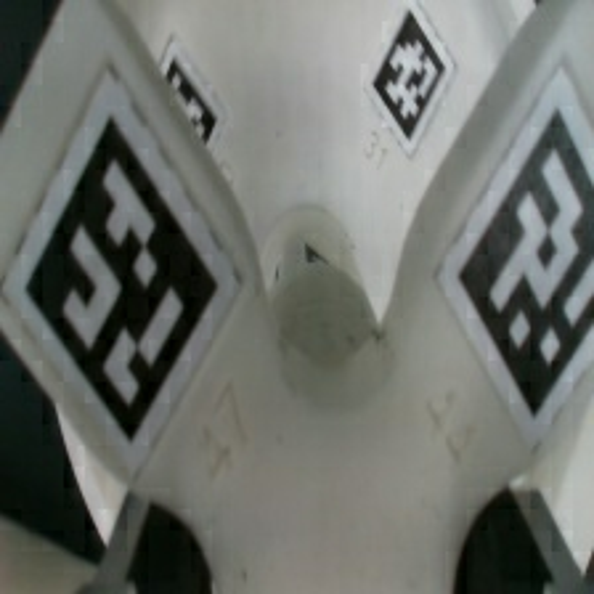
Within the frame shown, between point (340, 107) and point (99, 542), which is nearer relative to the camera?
point (340, 107)

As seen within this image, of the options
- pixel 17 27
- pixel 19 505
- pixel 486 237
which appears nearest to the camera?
pixel 486 237

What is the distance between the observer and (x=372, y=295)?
0.175m

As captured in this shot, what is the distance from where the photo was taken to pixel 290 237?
0.161m

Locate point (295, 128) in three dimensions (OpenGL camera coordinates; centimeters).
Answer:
(-0.2, 3.6, -16.4)

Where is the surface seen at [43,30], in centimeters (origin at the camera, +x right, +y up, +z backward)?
(-9.7, 5.6, -15.8)

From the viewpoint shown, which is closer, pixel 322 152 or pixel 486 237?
pixel 486 237

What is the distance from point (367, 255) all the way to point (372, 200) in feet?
0.043

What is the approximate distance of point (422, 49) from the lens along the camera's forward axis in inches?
6.31

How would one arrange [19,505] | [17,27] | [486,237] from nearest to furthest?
[486,237]
[17,27]
[19,505]

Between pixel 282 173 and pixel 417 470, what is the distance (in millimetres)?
109

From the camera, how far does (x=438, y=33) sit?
0.523ft

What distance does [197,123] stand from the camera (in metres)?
0.162

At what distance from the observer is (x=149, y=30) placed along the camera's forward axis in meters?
0.155

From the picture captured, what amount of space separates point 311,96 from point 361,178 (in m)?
0.027

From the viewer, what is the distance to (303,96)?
0.531 feet

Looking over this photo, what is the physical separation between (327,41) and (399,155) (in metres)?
0.038

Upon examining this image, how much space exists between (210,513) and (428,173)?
0.418 ft

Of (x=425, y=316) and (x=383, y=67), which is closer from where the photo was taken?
(x=425, y=316)

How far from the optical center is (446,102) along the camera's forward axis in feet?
0.537

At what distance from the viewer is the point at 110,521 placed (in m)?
0.174

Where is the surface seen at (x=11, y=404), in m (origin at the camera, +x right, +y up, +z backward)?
(-0.125, -0.027, -0.182)

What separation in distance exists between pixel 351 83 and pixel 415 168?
3.2cm
